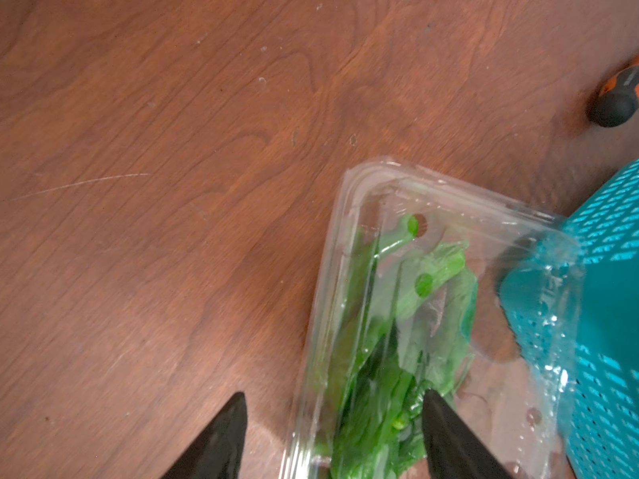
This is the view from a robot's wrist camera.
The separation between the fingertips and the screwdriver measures 296 millimeters.
